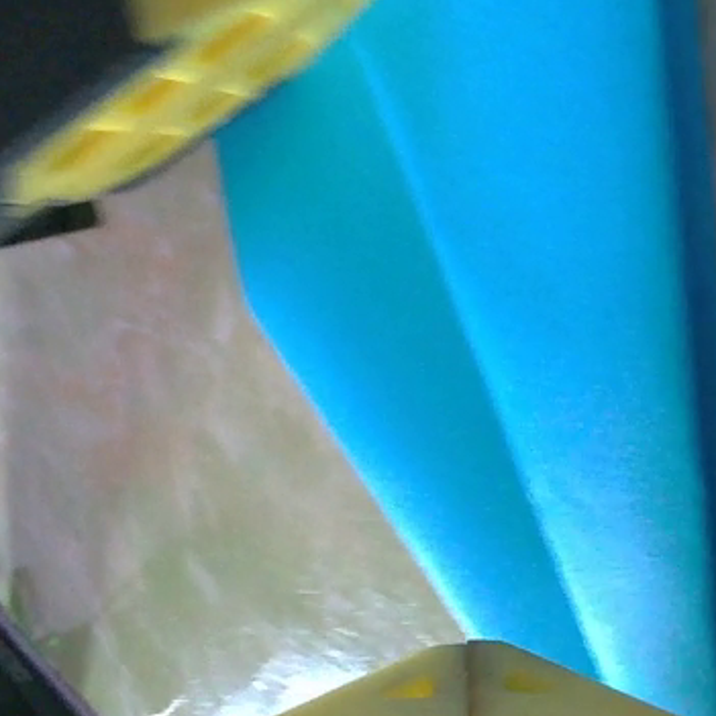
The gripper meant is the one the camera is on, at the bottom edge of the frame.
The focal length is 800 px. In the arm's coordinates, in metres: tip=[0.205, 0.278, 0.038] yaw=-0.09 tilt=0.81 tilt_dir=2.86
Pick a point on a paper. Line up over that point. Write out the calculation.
Paper: at (551, 290)
Going straight down, the gripper lands at: (588, 603)
Error right in the picture ≈ -0.005 m
Error up in the picture ≈ 0.043 m
Picture right, in the arm's axes = (cos(yaw), sin(yaw)) = (cos(-0.09), sin(-0.09)) = (0.996, -0.090)
Picture up, in the arm's axes = (-sin(yaw), cos(yaw)) = (0.090, 0.996)
Move = error right × picture right + error up × picture up = -0.005 × (0.996, -0.090) + 0.043 × (0.090, 0.996) = (-0.001, 0.043) m
Goal = tip + move = (0.205, 0.278) + (-0.001, 0.043) = (0.204, 0.321) m
Length of the move = √((-0.001)² + 0.043²) = 0.043 m
Lined up before moving (within 0.02 m)? 0.043 ≥ 0.02, so no
